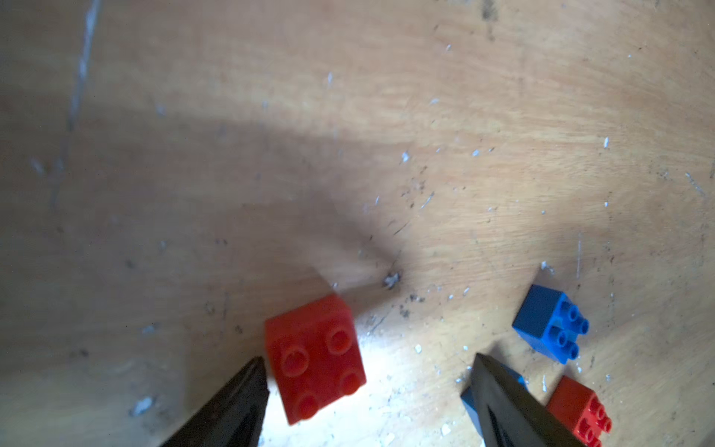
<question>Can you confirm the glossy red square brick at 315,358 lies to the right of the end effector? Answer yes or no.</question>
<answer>No.</answer>
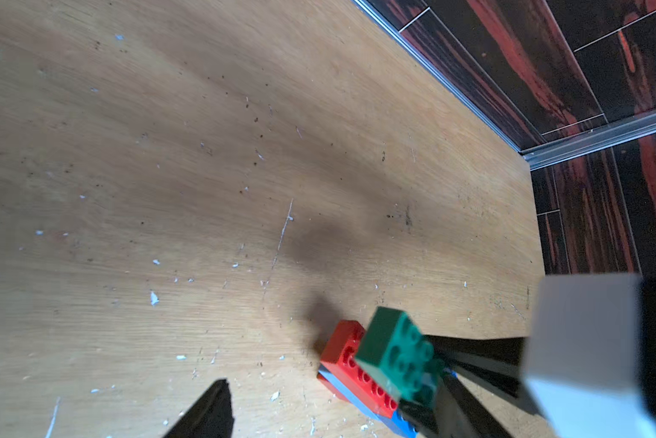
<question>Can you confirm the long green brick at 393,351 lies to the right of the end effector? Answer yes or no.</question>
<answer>Yes.</answer>
